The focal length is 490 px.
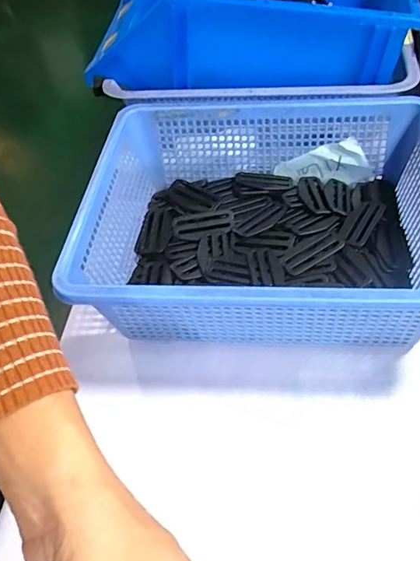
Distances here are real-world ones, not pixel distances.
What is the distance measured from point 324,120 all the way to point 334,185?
0.250 feet

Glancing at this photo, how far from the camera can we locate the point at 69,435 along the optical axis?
9.00 inches

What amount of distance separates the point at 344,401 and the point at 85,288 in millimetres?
213

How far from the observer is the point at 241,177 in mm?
518

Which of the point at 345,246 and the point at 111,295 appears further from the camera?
the point at 345,246

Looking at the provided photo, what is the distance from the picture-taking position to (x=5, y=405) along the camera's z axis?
0.227 metres

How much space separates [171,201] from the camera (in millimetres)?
506

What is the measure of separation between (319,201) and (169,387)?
9.31 inches

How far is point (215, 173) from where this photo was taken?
532mm

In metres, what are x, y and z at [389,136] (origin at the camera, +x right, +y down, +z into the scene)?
(0.181, -0.145, 0.481)

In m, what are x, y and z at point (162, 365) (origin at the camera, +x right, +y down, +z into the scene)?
(-0.040, 0.072, 0.422)

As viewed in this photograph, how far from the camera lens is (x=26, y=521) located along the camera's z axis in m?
0.222

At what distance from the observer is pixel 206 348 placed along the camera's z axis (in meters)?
0.424

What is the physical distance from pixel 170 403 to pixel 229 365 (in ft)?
0.185

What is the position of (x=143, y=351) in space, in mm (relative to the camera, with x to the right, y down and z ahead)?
(-58, 61, 434)

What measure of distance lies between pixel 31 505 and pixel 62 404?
43mm

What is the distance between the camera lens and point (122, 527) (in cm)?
21.4

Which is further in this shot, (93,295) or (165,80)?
(165,80)

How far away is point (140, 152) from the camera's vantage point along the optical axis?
1.713 feet

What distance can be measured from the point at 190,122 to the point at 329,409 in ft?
1.002

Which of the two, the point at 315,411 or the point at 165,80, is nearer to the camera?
the point at 315,411

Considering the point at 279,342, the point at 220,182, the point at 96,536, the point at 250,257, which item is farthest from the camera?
the point at 220,182

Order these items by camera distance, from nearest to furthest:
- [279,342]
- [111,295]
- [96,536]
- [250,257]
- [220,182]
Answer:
[96,536] < [111,295] < [279,342] < [250,257] < [220,182]
